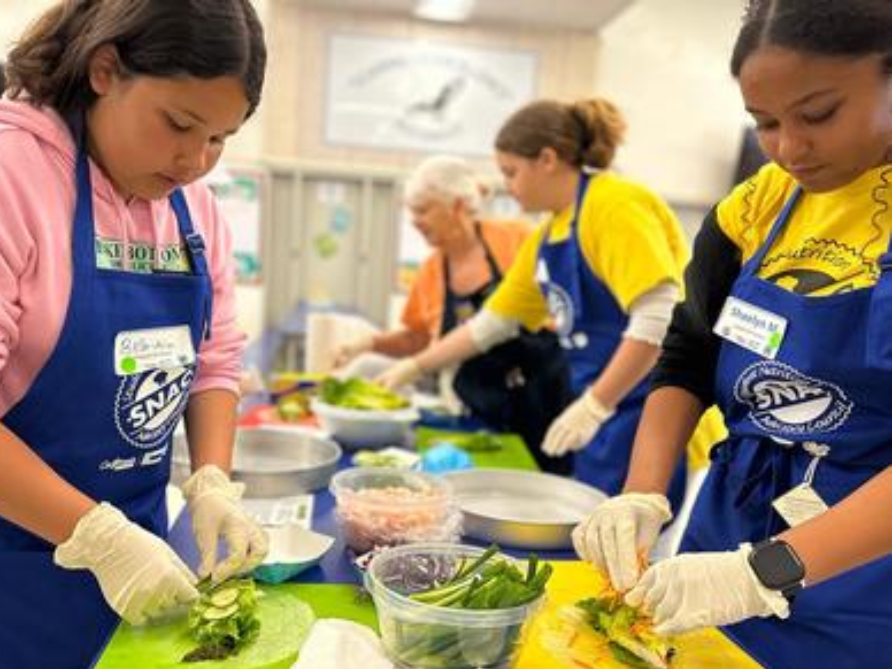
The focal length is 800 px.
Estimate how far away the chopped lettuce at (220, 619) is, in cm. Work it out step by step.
Edges: (223, 581), (222, 660)
Actual span ≈ 10.4 cm
Apparent span = √((223 - 222)² + (660 - 581)²) = 79 px
Depth = focal length × actual span / apparent span = 800 × 10.4 / 79 = 105.3 cm
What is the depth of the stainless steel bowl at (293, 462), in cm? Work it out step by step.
Edges: (232, 463), (340, 463)
Actual span ≈ 26.3 cm
Apparent span = 340 - 232 = 108 px
Depth = focal length × actual span / apparent span = 800 × 26.3 / 108 = 194.8 cm
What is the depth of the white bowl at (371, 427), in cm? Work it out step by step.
Edges: (312, 410), (418, 417)
Actual span ≈ 29.1 cm
Apparent span = √((418 - 312)² + (417 - 410)²) = 106 px
Depth = focal length × actual span / apparent span = 800 × 29.1 / 106 = 219.6 cm
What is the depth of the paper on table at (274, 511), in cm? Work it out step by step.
Edges: (245, 507), (313, 507)
Actual span ≈ 13.7 cm
Apparent span = 313 - 245 = 68 px
Depth = focal length × actual span / apparent span = 800 × 13.7 / 68 = 161.2 cm
